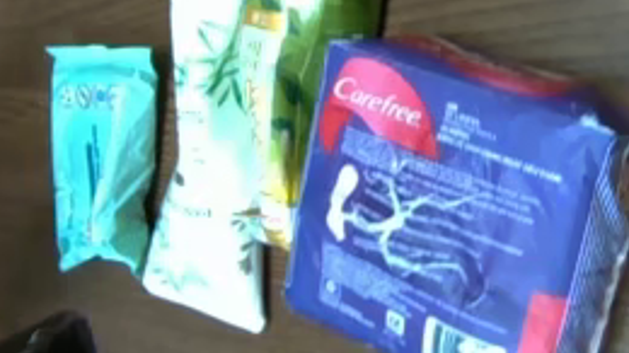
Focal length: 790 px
1. I'd like the distance from the camera to the point at (x=97, y=73). A rough figure will do.
18 inches.
2. Compute the norm of the vector from the point at (x=194, y=320) to the point at (x=97, y=73). A rough figure will do.
6 inches or so.
3. Guess how far the point at (x=567, y=158) is from the lens. A rough figure will do.
Looks like 10 inches.
4. What distance is the point at (x=301, y=296) from the camera at? A rough figure will do.
It's roughly 14 inches from the lens.
5. camera to the point at (x=194, y=320) distance pls
A rough figure will do.
I'd say 19 inches.
6. Tell me the distance from the viewpoint to the point at (x=504, y=242). A rough figure will do.
The depth is 11 inches.
7. So how far is the point at (x=504, y=242) from the point at (x=313, y=117)? A rough figure will do.
Just about 4 inches.
8. Estimate how far from the lens the point at (x=313, y=117) is. A rough figure will do.
Close to 14 inches.
